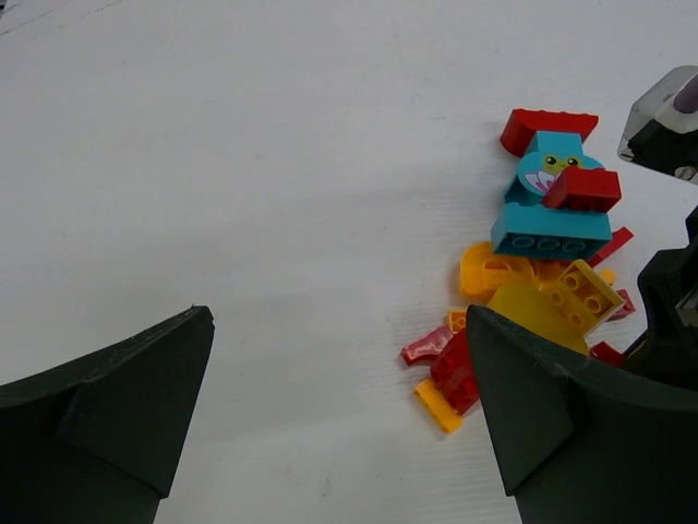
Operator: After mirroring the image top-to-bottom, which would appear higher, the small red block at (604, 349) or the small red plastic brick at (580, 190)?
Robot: The small red block
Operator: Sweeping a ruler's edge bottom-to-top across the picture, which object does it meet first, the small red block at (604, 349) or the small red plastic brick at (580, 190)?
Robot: The small red block
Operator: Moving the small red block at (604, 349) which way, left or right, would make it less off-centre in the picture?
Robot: Left
